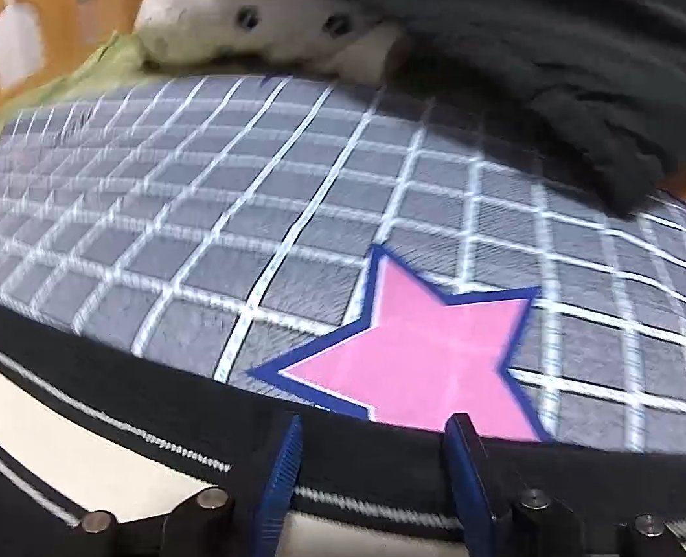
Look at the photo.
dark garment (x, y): <495, 11>
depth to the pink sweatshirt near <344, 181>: Not in this picture.
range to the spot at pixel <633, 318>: 6 inches.
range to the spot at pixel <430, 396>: 5 inches.
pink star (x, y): <417, 367>
